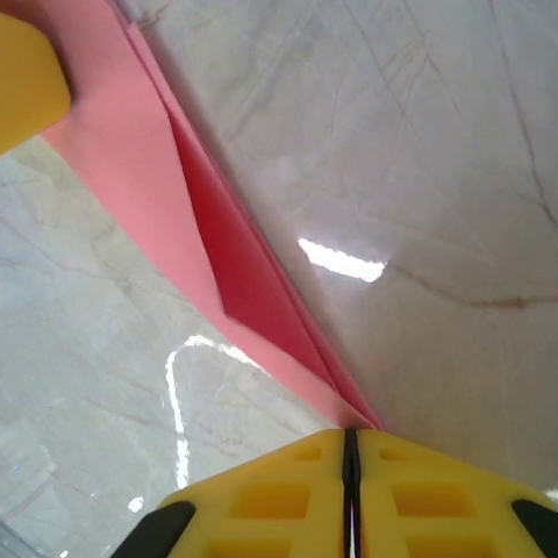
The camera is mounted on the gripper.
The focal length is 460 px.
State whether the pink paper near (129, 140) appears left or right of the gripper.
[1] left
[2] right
1
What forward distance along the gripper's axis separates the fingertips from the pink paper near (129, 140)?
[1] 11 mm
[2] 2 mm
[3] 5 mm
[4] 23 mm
4
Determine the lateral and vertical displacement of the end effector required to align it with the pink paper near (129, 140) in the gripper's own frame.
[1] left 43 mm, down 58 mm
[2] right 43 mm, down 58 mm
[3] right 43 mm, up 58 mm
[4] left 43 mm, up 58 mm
4
